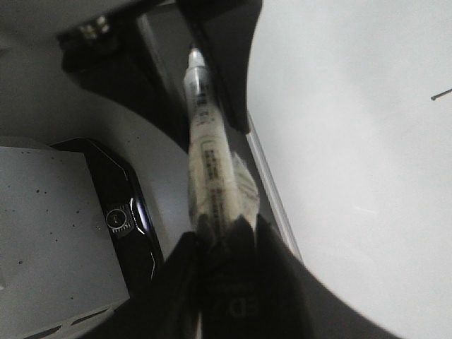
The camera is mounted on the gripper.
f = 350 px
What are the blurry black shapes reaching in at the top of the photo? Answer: Gripper fingers
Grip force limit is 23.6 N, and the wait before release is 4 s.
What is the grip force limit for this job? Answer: 23.6 N
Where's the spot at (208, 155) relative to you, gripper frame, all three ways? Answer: Left by 0.009m, up by 0.027m, forward by 0.025m.
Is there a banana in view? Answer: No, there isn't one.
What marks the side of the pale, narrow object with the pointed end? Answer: Dark printed markings
